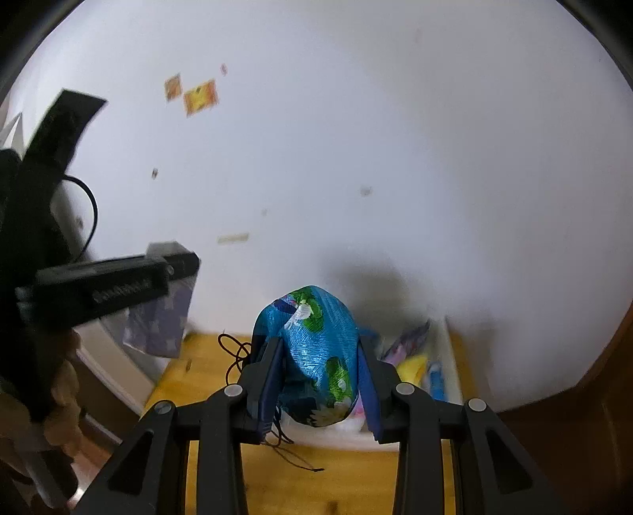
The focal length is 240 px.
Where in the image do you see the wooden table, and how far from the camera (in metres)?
(335, 482), 0.214 metres

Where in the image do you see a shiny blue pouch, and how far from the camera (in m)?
[316, 353], 0.093 m

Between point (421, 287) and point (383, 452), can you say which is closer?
point (383, 452)

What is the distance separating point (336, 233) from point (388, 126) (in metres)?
0.151

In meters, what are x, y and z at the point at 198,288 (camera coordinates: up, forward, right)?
(-0.027, 0.425, -0.226)

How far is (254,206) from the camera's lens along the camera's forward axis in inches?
12.24

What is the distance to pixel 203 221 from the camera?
1.103 feet

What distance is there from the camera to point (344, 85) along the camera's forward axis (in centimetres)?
20.5

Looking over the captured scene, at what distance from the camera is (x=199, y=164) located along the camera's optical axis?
283mm

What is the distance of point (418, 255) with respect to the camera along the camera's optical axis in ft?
1.015

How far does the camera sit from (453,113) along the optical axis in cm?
19.7

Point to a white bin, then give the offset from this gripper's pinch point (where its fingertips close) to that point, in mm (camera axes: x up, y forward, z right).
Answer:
[448,364], offset (-82, 141, 169)

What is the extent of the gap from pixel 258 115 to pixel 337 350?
10.71 inches

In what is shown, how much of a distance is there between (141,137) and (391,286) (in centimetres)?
45.5

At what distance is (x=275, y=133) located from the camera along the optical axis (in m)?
0.250

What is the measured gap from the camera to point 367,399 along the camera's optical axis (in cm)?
7.6

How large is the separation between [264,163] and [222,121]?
0.266 ft

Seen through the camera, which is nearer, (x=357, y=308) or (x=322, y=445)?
(x=322, y=445)

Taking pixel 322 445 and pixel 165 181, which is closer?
pixel 322 445

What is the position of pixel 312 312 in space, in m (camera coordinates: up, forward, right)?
(-0.016, 0.096, -0.002)
